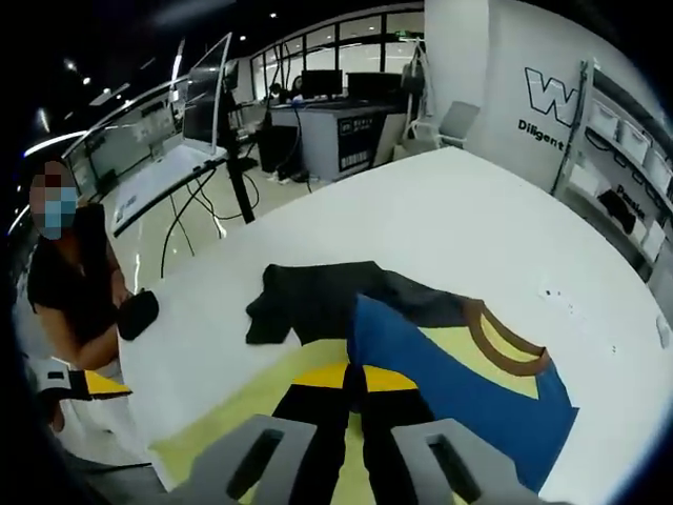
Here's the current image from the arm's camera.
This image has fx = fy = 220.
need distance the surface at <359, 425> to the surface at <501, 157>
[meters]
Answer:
2.558
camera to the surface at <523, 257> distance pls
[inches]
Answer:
12.4
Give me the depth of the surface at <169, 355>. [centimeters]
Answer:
19.6
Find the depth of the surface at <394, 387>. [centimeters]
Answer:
8.2
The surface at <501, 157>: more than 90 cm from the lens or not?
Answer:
yes
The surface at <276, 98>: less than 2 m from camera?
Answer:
no
